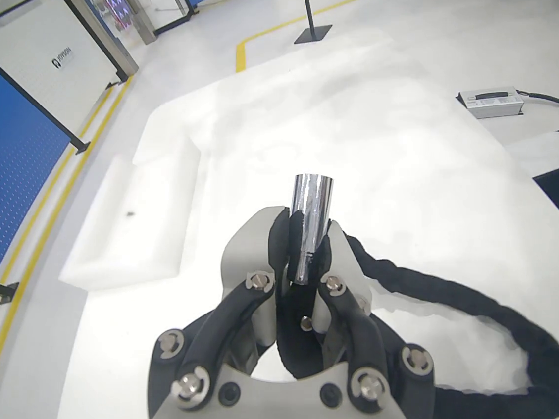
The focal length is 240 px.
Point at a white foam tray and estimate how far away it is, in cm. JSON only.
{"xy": [127, 224], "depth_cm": 37.7}
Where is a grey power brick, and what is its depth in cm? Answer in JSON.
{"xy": [491, 104], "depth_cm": 101.3}
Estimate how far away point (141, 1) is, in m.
3.538
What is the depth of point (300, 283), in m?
0.109
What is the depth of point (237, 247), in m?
0.096
